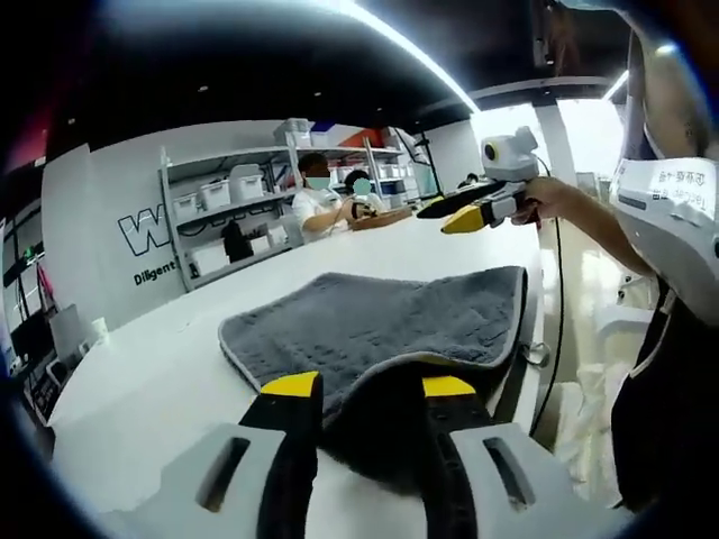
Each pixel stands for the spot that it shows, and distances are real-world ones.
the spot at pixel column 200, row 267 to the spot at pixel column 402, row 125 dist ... 521 cm
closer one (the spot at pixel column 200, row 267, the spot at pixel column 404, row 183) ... The spot at pixel column 200, row 267
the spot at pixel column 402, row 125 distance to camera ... 489 cm
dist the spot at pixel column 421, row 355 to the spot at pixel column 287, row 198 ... 316 cm
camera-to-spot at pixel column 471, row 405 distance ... 7 cm
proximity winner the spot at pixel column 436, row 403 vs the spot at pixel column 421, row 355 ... The spot at pixel column 436, row 403
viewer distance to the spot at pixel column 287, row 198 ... 292 cm
